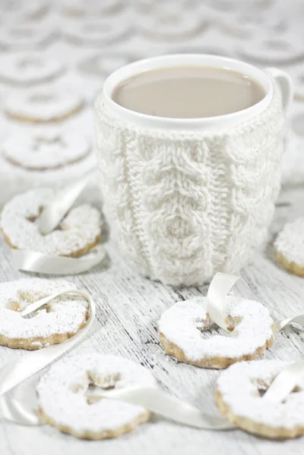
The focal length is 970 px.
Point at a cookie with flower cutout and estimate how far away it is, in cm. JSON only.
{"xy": [82, 402], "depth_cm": 41.3}
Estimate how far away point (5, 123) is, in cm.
66.6
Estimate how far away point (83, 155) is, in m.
0.617
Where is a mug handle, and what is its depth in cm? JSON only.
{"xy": [283, 86], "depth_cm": 51.6}
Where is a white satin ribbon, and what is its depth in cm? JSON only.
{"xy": [166, 406], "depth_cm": 41.4}
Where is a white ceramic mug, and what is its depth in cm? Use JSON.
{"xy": [191, 175], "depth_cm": 44.7}
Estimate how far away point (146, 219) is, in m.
0.468
